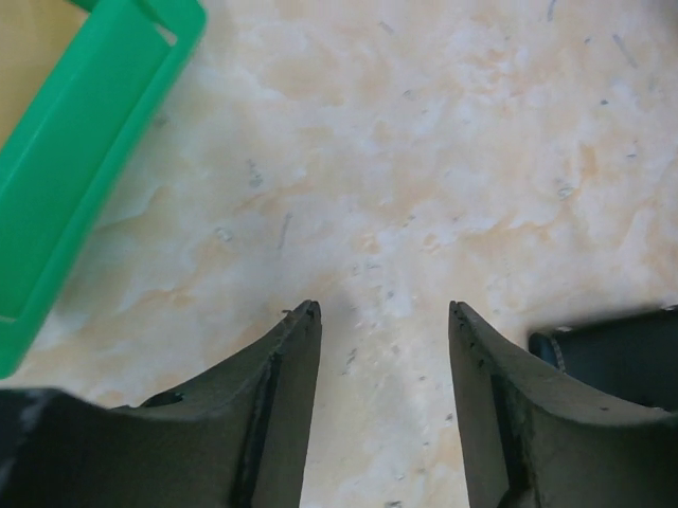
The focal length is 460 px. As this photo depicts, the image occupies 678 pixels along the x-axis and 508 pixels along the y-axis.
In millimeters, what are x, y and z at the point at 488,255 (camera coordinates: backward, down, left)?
(-208, 1, -70)

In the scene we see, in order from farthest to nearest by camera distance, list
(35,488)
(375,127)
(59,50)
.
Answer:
1. (375,127)
2. (59,50)
3. (35,488)

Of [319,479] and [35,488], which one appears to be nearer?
[35,488]

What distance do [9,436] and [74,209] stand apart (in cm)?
10.9

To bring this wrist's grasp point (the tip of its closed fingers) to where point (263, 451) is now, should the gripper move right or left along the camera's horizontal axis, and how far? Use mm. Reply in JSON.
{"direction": "left", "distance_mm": 28}

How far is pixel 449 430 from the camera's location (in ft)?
0.638

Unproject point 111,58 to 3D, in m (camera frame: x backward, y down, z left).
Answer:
(-0.129, -0.053, 0.061)

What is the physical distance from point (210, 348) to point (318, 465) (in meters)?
0.061

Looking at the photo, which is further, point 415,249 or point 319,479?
point 415,249

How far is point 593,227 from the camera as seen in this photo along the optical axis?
22.9cm

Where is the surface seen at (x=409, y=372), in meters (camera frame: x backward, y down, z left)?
(-0.191, 0.050, -0.030)

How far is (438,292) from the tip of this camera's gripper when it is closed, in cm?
5.7

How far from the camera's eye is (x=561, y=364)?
7.64 inches

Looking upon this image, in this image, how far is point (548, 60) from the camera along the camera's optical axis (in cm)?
22.9

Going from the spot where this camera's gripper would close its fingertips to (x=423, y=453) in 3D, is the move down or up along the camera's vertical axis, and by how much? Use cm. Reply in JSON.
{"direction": "down", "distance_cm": 6.5}

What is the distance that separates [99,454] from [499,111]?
0.717ft

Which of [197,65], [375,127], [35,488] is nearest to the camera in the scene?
[35,488]

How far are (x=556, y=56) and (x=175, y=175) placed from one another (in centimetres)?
19.9

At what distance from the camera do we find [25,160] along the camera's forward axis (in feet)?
0.387

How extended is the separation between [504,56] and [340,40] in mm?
86

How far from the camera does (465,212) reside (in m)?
0.206

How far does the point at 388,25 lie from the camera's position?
0.659 feet

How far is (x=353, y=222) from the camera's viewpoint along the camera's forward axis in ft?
0.619

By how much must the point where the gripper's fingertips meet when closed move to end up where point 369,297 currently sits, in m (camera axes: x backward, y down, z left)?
(-0.040, -0.001, 0.002)

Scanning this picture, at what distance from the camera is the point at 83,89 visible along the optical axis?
4.91 inches

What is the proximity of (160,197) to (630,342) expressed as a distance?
21.8 cm
